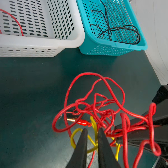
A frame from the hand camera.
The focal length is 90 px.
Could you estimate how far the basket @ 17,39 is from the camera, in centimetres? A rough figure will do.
Approximately 13 centimetres.
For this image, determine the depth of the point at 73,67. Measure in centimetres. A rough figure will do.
Roughly 28 centimetres.
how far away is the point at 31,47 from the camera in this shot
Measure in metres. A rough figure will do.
Close to 0.14 metres.
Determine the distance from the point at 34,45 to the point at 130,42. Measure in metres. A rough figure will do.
Around 0.36 metres, point to point.
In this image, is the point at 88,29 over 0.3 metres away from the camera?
no
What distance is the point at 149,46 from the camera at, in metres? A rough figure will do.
Somewhere near 0.53 metres.
